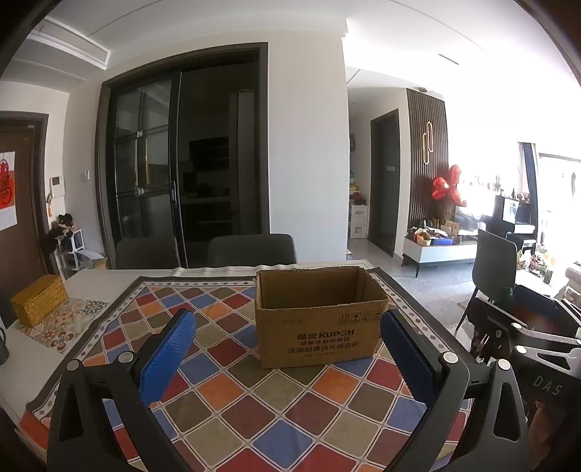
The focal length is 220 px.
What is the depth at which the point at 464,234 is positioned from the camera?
7.960 ft

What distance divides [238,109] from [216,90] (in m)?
0.292

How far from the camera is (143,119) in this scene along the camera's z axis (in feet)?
4.438

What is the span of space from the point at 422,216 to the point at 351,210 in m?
1.398

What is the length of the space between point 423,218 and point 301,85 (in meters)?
2.167

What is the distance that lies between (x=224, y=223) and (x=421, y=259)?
2.121 meters

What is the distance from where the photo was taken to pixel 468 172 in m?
2.290

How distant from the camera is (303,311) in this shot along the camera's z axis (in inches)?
13.44

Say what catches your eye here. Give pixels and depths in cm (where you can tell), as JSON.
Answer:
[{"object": "open-topped brown cardboard box", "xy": [320, 320], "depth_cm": 34.9}, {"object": "yellow woven box", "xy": [38, 300]}]

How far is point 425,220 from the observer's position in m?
2.460

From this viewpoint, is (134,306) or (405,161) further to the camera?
(405,161)

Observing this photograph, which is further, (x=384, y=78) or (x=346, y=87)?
(x=384, y=78)

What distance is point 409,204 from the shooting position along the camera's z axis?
2432 millimetres

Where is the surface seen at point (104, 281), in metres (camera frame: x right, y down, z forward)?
(-0.778, 0.145, 0.706)

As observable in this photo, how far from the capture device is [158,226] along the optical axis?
5.429 feet

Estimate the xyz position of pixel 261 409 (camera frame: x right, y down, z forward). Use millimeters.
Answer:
(-43, 267, 296)

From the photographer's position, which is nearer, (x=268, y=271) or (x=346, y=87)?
(x=268, y=271)

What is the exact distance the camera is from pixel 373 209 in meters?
3.556
